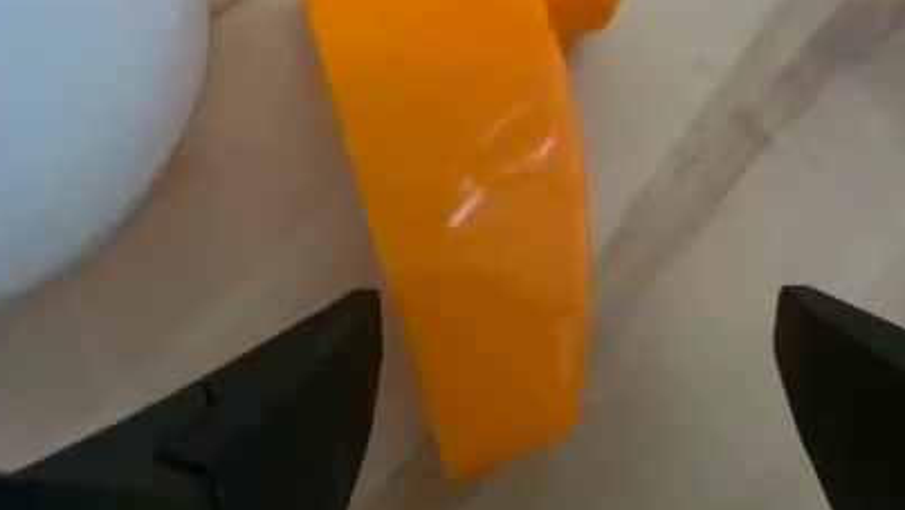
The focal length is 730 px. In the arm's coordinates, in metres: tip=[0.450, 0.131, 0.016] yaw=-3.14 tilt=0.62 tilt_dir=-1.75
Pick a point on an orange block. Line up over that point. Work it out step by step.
Orange block: at (461, 140)
Going straight down, the gripper lands at: (585, 315)
Offset right in the picture ≈ -0.019 m
Offset up in the picture ≈ 0.026 m
Picture right, in the arm's axes = (cos(yaw), sin(yaw)) = (cos(-3.14), sin(-3.14)) = (-1.000, -0.002)
Picture up, in the arm's axes = (-sin(yaw), cos(yaw)) = (0.002, -1.000)
Move = offset right × picture right + offset up × picture up = -0.019 × (-1.000, -0.002) + 0.026 × (0.002, -1.000) = (0.019, -0.026) m
New position = tip + move = (0.450, 0.131) + (0.019, -0.026) = (0.469, 0.105) m
Length of the move = √(0.019² + (-0.026)²) = 0.032 m
Lined up before the move (within 0.02 m)? 0.032 ≥ 0.02, so no
